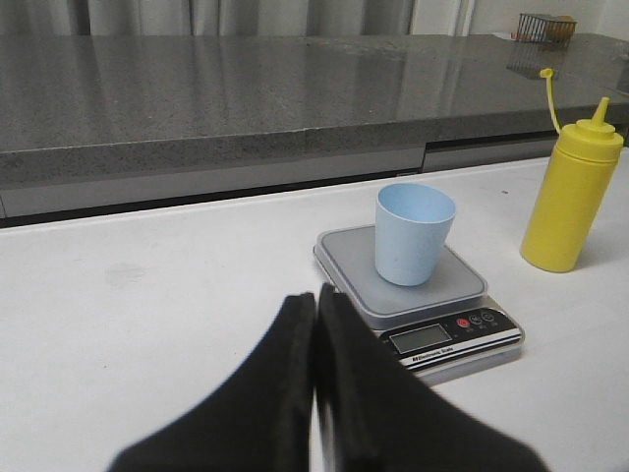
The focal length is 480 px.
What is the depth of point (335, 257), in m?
0.51
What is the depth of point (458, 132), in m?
0.76
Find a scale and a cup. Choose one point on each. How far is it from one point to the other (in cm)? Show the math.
Scale: pixel (446, 329), depth ≈ 45.0 cm
Cup: pixel (414, 211), depth ≈ 49.4 cm
Difference in the image plane ≈ 11.2 cm
Depth difference = 49.4 - 45.0 = 4.4 cm
Straight-line distance = sqrt(difference in the image plane^2 + depth difference^2) = sqrt(11.2^2 + 4.4^2) = 12.0 cm
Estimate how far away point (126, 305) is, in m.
0.47
